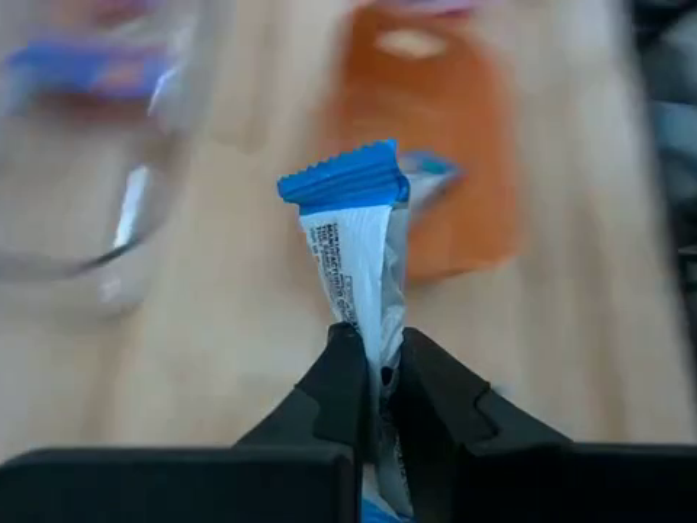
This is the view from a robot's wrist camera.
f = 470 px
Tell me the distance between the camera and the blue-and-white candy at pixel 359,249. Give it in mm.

99

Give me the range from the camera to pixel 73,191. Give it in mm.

232

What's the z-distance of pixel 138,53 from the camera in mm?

254

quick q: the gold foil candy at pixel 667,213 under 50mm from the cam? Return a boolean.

Not found.

